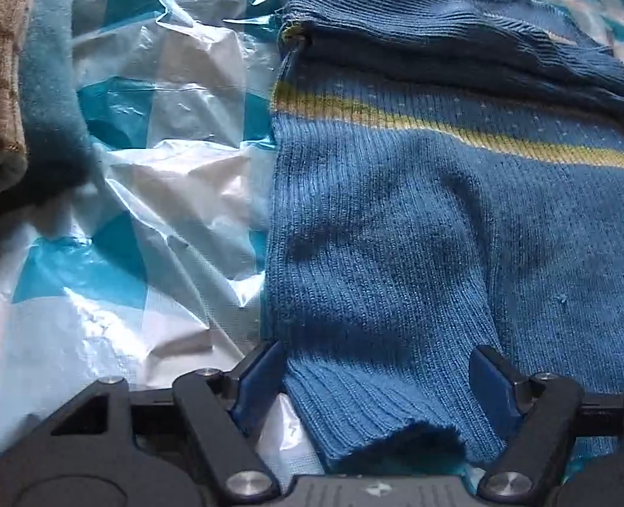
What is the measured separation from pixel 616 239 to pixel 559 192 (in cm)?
5.0

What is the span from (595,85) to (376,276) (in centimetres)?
28.8

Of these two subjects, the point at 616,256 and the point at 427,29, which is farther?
the point at 427,29

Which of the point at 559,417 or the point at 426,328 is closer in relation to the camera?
the point at 559,417

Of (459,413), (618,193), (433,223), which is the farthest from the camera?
(618,193)

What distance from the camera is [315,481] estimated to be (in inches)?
2.45

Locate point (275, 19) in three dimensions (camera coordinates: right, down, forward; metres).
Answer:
(-0.030, -0.164, 0.284)

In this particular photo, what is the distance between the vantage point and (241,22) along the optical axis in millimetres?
285

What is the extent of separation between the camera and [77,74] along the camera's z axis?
236 millimetres

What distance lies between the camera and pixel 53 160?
183mm

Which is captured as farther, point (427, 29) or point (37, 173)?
point (427, 29)

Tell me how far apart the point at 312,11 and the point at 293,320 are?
0.214 meters

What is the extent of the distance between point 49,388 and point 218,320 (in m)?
0.067

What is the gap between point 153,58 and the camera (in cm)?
24.4

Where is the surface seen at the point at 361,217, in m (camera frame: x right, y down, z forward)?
(0.022, -0.016, 0.202)

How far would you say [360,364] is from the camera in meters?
0.171

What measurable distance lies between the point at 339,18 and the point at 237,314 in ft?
0.714

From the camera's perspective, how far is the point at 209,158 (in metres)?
0.211

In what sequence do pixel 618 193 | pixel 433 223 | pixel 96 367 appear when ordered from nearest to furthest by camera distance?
pixel 96 367
pixel 433 223
pixel 618 193

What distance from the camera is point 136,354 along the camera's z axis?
13.2cm

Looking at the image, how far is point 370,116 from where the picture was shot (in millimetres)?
265

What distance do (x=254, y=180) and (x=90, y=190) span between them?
8.0cm

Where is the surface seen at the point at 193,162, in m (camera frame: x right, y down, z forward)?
(-0.057, -0.042, 0.204)
